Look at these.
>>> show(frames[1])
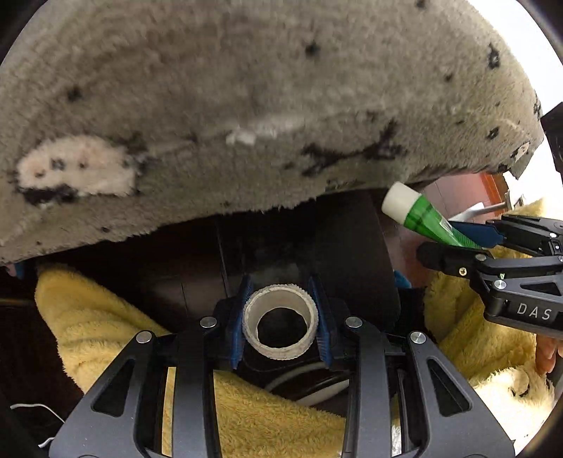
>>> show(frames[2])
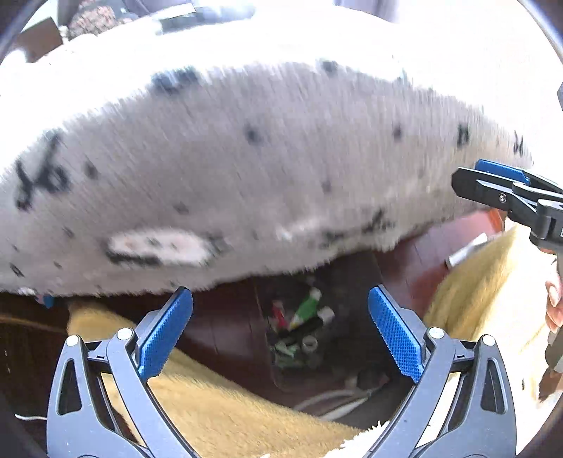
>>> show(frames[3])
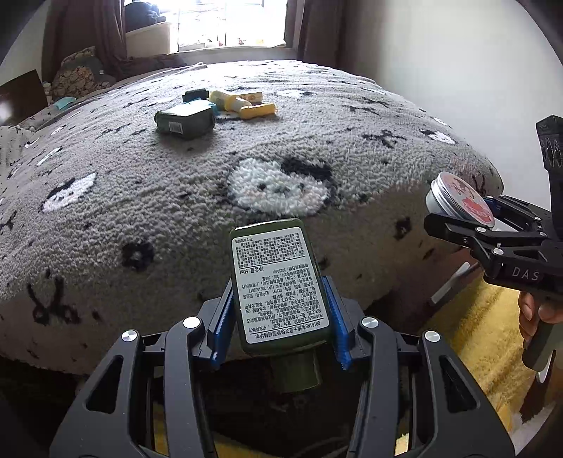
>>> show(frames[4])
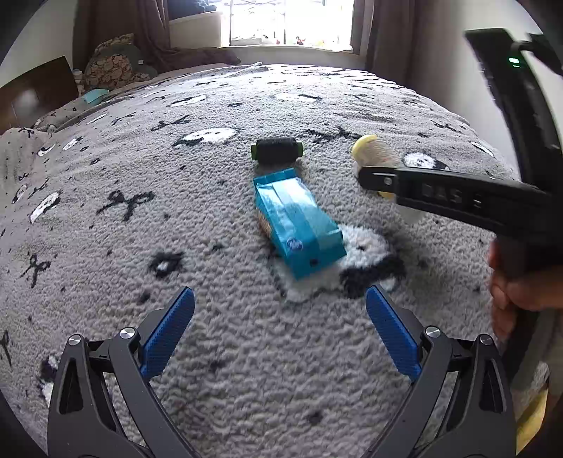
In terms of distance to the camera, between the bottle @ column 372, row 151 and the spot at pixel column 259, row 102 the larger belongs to the spot at pixel column 259, row 102.
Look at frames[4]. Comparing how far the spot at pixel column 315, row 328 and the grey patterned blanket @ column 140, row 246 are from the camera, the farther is the grey patterned blanket @ column 140, row 246.
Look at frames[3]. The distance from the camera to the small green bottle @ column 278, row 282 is 9 centimetres.
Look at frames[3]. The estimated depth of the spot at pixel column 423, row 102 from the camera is 106 centimetres.
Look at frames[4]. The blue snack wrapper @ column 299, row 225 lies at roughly 14 centimetres from the camera.
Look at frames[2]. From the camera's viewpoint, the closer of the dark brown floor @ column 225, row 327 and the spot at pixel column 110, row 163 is the spot at pixel column 110, row 163.
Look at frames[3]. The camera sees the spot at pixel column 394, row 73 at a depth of 117 centimetres.
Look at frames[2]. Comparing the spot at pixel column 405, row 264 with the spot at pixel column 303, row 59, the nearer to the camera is the spot at pixel column 303, row 59.
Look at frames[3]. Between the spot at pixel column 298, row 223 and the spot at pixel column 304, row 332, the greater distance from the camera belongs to the spot at pixel column 298, row 223.
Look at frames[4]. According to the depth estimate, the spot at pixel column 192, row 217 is 17 centimetres from the camera.
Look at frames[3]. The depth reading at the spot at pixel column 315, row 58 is 138 centimetres.
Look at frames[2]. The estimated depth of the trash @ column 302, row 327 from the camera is 43 centimetres.
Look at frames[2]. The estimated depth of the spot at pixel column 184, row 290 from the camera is 10 centimetres.
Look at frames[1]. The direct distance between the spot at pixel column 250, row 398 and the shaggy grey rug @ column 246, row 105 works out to 24 centimetres.
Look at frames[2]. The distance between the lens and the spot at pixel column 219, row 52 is 10 centimetres.
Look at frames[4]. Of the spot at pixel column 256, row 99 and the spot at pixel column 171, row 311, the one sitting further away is the spot at pixel column 256, row 99.
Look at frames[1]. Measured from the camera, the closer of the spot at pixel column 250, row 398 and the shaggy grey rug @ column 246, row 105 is the shaggy grey rug @ column 246, row 105.
